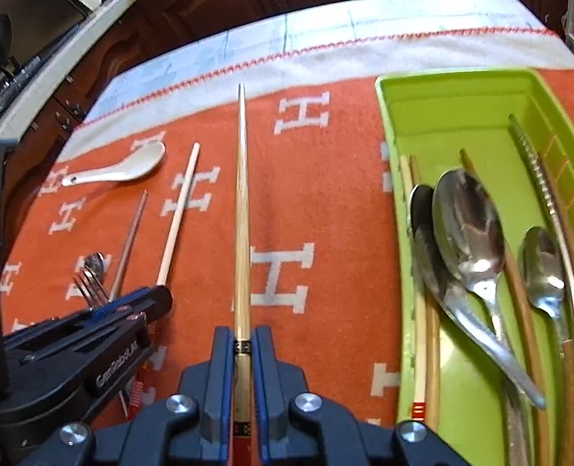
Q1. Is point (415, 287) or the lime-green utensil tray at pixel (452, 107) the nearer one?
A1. Point (415, 287).

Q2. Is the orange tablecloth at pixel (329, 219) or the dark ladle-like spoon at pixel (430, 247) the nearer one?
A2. The dark ladle-like spoon.

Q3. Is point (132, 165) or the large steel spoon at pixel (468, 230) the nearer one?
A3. The large steel spoon at pixel (468, 230).

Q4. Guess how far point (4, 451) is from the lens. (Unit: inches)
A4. 2.4 inches.

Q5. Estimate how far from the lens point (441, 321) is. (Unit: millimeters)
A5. 158 millimeters.

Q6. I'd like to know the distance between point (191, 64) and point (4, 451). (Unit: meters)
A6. 0.472 meters.

